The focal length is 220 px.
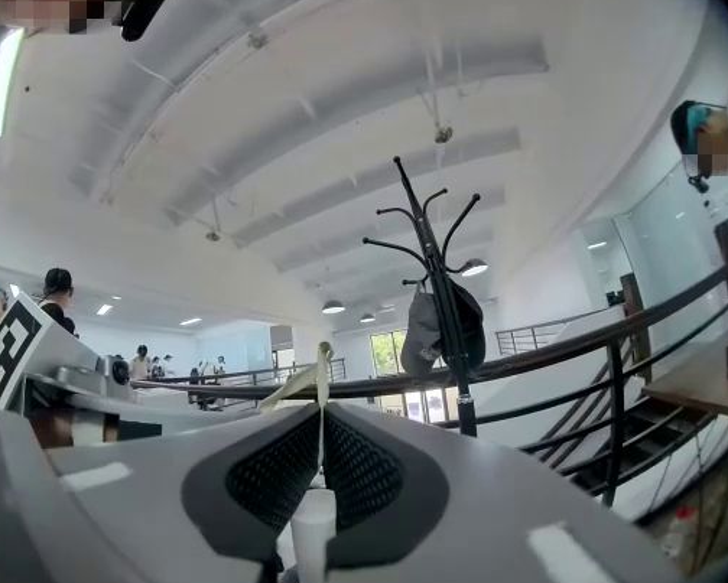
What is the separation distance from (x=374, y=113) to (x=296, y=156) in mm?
1114

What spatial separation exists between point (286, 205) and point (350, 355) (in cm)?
420.2

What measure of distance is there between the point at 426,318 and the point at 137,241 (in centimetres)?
415.4

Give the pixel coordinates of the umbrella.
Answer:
(324, 375)

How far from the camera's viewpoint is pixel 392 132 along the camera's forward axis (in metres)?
2.507

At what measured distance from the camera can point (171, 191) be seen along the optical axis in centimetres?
219.1

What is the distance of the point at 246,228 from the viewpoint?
357.0 centimetres

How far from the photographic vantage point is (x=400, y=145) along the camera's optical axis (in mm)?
2750

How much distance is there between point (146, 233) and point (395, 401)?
7.073m

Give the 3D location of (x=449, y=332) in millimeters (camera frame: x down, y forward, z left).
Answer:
(117, 625, -252)

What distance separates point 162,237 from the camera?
2692mm

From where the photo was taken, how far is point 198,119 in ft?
5.049

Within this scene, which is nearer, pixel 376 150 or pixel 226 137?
pixel 226 137

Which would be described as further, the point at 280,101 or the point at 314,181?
the point at 314,181

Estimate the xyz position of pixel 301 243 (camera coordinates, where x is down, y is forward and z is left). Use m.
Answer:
(-1.039, 4.432, 1.309)

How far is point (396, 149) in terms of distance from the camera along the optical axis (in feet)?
9.242

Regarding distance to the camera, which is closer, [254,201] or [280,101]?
[280,101]

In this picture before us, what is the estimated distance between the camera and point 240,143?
6.787 ft
